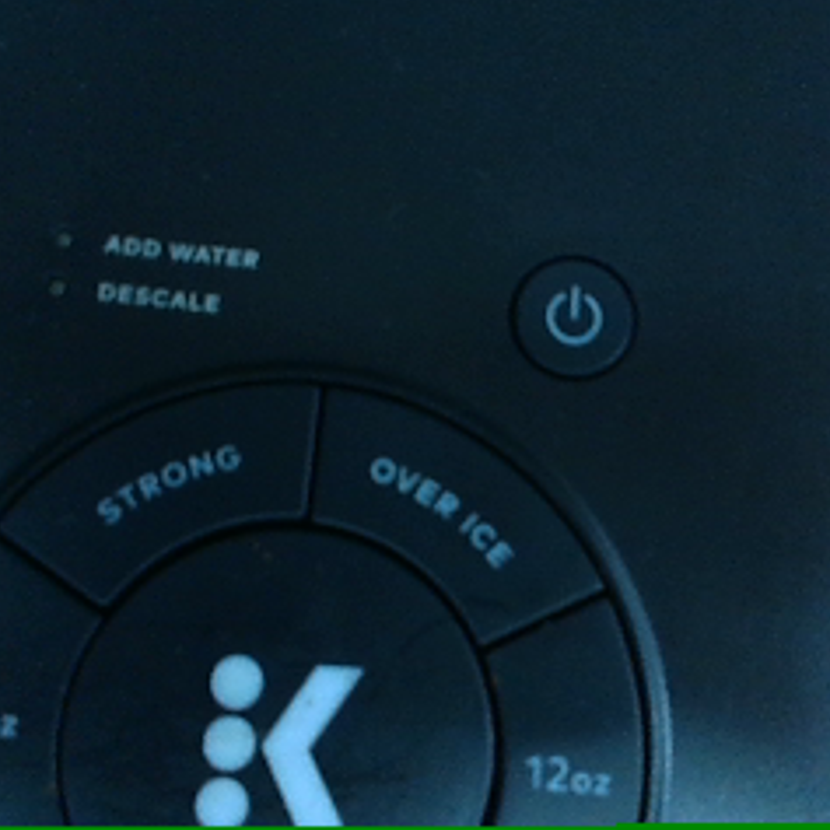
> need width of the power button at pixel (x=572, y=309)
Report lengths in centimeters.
I'd put it at 1.1 cm.
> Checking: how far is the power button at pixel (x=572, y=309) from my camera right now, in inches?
That's 4.1 in.
